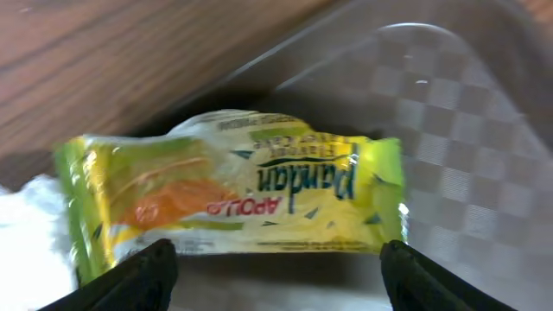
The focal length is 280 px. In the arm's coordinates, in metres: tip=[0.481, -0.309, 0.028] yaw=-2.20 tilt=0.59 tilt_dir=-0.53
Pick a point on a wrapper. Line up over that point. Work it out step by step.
Wrapper: at (248, 184)
Where the gripper would land: (277, 251)
Gap right in the picture ≈ -0.011 m
Gap up in the picture ≈ 0.024 m
Picture right, in the arm's axes = (cos(yaw), sin(yaw)) = (cos(-2.20), sin(-2.20)) = (-0.589, -0.808)
Picture up, in the arm's axes = (-sin(yaw), cos(yaw)) = (0.808, -0.589)
Move = gap right × picture right + gap up × picture up = -0.011 × (-0.589, -0.808) + 0.024 × (0.808, -0.589) = (0.026, -0.005) m
Target = tip + move = (0.481, -0.309) + (0.026, -0.005) = (0.507, -0.314) m
Distance to move = √(0.026² + (-0.005)²) = 0.026 m
Lined up to begin with (within 0.02 m)? 0.026 ≥ 0.02, so no
